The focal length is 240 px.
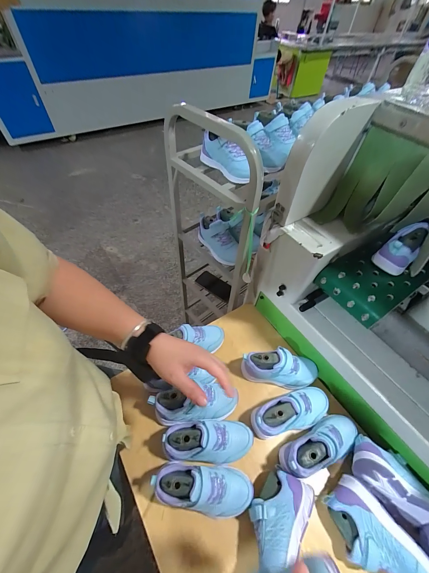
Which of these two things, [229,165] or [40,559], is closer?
[40,559]

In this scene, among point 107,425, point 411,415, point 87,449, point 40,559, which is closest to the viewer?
point 40,559

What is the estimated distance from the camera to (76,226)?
2.048 metres

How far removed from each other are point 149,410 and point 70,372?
1.108 ft

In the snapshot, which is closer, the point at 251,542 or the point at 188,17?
the point at 251,542

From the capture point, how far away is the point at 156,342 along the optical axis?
366 mm

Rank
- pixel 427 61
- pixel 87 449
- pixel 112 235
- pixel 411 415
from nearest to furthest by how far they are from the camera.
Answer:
1. pixel 87 449
2. pixel 427 61
3. pixel 411 415
4. pixel 112 235

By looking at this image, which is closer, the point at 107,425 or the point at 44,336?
the point at 44,336

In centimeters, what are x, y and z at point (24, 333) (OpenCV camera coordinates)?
(-18.0, 4.4, 22.2)

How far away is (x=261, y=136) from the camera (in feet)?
1.797

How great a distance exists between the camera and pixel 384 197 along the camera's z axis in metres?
0.455

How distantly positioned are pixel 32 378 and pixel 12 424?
0.121 feet

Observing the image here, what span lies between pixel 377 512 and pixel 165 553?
0.374 m

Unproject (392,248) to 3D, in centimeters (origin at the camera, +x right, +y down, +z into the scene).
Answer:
(35.2, -7.4, 46.6)

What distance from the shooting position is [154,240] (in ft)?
6.534

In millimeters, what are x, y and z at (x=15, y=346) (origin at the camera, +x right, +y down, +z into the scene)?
(-180, 54, 212)

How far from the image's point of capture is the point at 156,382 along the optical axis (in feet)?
1.720

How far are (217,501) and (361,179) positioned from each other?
2.166 feet

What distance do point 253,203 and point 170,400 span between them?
444 millimetres

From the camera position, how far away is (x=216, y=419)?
0.504 meters

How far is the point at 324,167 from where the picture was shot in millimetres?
434

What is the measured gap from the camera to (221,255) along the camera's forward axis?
69.4cm

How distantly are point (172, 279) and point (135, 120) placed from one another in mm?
1777
